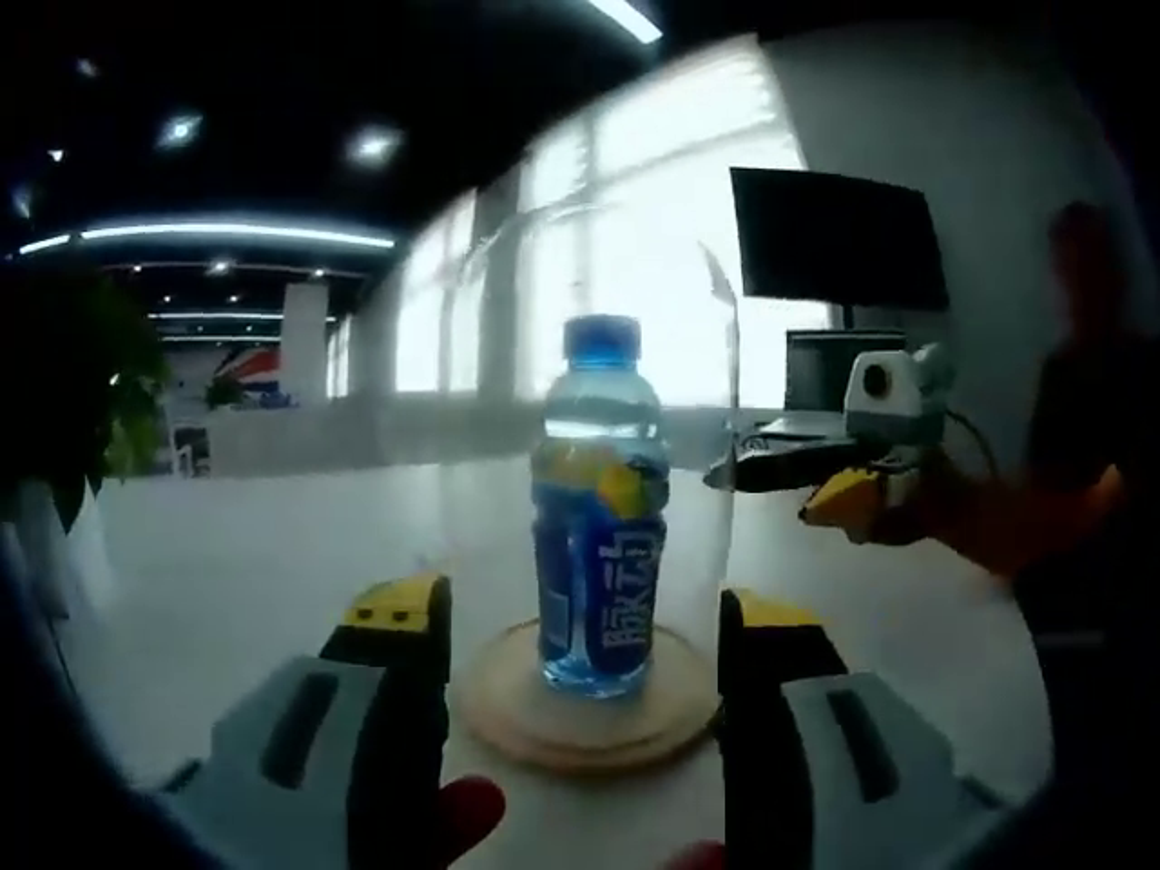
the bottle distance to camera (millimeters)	165
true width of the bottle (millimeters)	62
